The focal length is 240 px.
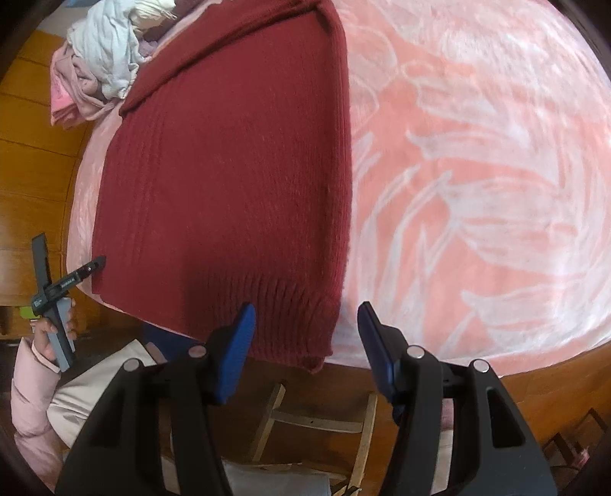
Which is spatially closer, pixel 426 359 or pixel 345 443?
pixel 426 359

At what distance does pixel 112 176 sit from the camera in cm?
30.1

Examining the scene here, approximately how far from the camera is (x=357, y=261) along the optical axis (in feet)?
0.472

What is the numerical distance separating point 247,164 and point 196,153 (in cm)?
8.0

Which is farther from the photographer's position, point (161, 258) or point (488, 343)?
point (161, 258)

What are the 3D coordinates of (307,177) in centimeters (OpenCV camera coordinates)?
(0.0, -4.9, 15.2)

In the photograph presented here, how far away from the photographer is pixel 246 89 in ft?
0.624

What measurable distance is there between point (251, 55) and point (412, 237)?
10.23 inches

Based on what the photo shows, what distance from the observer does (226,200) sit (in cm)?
18.5

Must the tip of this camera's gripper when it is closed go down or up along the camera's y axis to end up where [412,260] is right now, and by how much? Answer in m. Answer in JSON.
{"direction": "up", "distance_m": 0.030}

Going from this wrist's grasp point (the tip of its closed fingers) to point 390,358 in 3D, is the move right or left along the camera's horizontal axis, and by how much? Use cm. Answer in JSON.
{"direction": "right", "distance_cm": 3.0}

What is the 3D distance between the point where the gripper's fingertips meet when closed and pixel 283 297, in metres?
0.028

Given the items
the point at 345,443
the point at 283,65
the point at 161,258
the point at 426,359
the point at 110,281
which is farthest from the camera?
the point at 345,443

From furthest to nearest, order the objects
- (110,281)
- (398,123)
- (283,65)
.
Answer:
(110,281) → (283,65) → (398,123)

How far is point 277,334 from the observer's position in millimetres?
152

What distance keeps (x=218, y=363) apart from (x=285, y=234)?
0.098 meters

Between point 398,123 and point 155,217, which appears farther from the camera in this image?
point 155,217

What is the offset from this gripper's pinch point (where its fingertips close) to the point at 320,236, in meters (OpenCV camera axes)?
(0.007, -0.045, 0.016)

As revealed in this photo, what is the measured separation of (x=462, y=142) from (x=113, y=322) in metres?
1.939

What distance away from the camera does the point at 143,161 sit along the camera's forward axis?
256 mm

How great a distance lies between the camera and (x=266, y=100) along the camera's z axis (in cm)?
17.8

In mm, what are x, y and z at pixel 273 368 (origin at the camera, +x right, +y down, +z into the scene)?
(-110, 388, 694)

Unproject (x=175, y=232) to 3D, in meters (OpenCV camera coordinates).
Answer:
(-0.132, -0.017, 0.210)

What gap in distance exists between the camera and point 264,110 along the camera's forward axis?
6.99 inches

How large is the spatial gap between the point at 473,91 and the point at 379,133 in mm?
92

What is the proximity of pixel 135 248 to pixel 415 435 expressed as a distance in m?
0.319

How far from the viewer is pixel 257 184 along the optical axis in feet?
0.564
